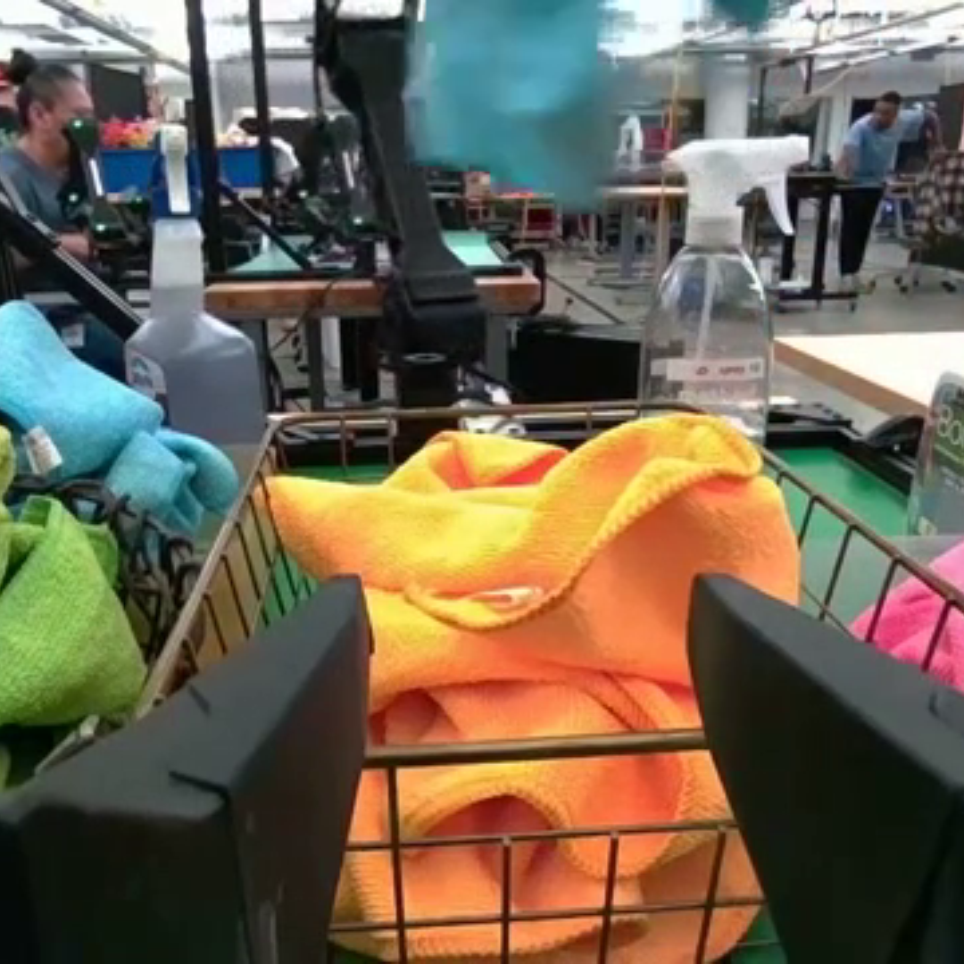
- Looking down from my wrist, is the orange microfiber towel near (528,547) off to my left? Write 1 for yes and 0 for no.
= 0
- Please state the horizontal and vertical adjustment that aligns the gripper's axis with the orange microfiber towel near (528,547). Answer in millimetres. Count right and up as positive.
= (19, -74)
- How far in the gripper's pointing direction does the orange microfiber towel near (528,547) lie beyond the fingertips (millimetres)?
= 183
